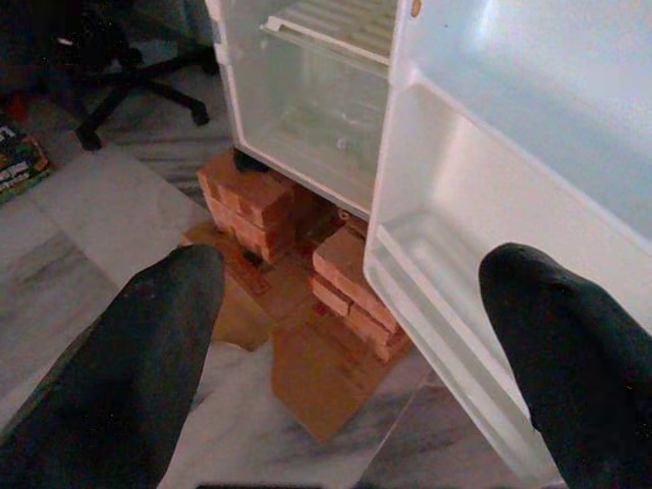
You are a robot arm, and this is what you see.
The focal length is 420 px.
[INFO] sensor-to-pixel (330, 440) distance: 77.3 cm.
[INFO] pixel (48, 380) vs pixel (90, 23) farther: Pixel (90, 23).
[INFO] pixel (531, 112) depth from viewpoint: 31.6 cm.
[INFO] farther object (pixel (341, 48) | pixel (63, 312)): Pixel (63, 312).
[INFO] depth of pixel (271, 368): 83.0 cm.
